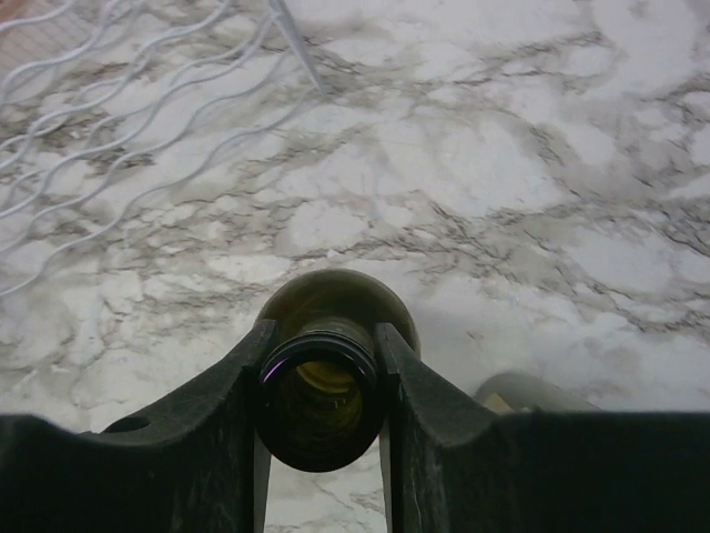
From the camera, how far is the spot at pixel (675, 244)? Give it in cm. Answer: 37.9
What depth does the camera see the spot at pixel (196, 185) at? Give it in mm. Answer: 436
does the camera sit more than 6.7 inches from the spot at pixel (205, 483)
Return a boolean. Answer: false
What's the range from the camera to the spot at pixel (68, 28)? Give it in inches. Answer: 18.6
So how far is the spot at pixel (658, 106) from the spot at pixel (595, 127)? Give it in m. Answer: 0.052
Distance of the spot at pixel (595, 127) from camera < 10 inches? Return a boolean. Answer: false
